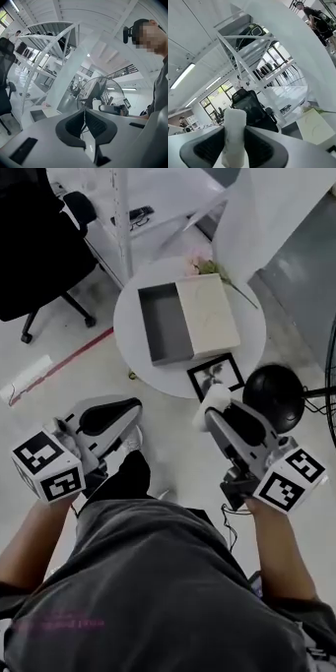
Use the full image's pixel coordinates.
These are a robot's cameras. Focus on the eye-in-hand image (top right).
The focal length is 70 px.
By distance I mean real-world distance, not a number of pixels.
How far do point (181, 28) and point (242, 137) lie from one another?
2.129 meters

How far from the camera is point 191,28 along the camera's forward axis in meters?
1.174

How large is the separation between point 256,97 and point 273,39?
93.4 cm

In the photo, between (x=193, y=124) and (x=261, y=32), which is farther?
(x=193, y=124)

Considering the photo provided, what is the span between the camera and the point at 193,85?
3.194 m

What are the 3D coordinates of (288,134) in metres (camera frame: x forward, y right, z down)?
(0.447, 0.266, 0.342)

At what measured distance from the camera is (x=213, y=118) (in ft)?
11.869

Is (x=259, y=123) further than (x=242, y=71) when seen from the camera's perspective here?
No

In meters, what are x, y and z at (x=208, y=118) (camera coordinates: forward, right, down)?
(3.567, -2.477, 2.029)

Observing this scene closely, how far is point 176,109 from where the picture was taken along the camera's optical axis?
3.005 meters

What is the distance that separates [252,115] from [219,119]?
3.255m

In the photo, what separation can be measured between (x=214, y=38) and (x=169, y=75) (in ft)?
6.251

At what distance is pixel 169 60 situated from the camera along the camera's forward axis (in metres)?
1.215

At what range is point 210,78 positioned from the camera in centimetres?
375.9

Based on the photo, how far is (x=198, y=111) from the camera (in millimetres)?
3557

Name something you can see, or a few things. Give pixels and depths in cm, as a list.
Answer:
- small white cylinder (234, 131): 9.0 cm

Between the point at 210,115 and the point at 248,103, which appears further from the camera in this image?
the point at 210,115

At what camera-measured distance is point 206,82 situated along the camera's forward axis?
12.575ft
